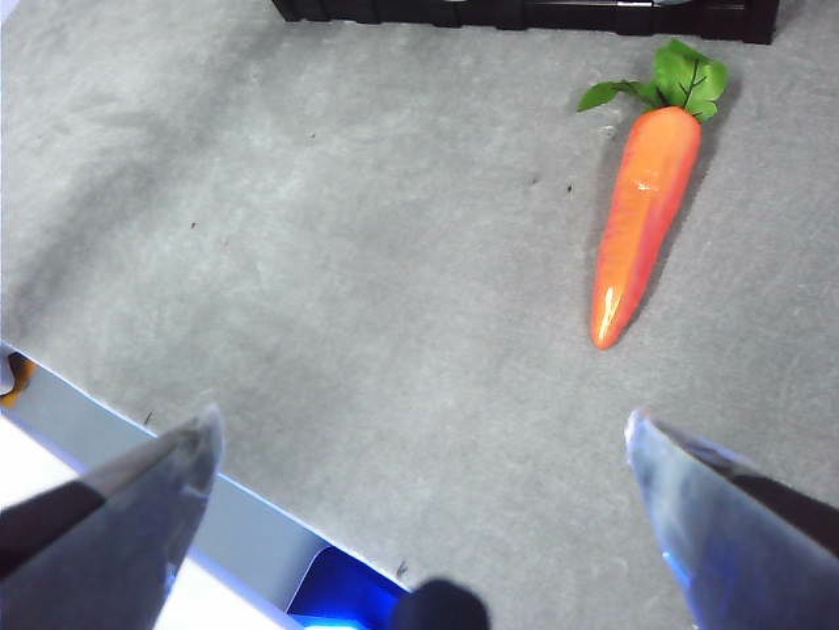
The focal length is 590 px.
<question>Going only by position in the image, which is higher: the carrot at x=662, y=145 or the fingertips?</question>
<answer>the carrot at x=662, y=145</answer>
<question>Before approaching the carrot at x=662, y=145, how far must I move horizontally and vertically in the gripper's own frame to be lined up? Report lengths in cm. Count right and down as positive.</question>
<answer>(12.8, -4.1)</answer>
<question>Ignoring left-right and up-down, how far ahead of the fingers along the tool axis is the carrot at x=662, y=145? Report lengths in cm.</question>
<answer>22.0</answer>
